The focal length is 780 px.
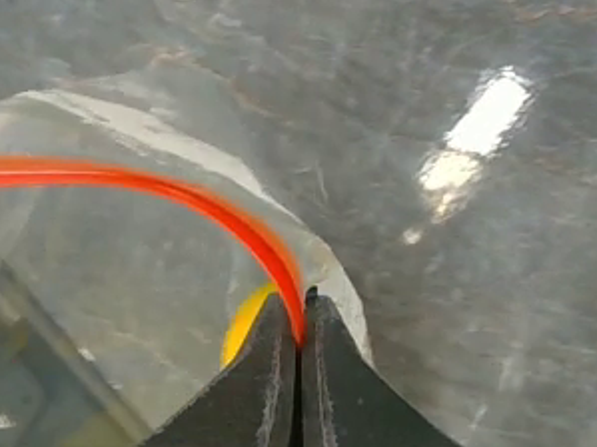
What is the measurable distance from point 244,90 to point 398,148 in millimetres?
89

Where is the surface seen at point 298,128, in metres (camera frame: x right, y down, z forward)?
(0.000, -0.047, 0.386)

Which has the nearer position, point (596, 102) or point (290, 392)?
point (290, 392)

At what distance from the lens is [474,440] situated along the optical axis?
1.155ft

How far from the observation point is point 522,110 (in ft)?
1.101

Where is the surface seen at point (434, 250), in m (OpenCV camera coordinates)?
(0.062, 0.012, 0.357)

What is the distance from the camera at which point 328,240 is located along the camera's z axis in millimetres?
382

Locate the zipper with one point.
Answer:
[54,176]

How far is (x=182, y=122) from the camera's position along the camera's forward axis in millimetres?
418

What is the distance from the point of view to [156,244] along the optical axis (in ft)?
1.404

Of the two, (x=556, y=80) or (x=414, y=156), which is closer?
(x=556, y=80)

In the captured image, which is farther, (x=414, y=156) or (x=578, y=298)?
(x=414, y=156)

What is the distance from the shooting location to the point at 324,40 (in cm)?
37.8

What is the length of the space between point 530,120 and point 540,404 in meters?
0.123

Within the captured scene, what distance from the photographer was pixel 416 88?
357 millimetres

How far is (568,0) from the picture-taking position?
324 millimetres

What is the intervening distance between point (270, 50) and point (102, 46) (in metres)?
0.110

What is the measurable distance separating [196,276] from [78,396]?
108 mm
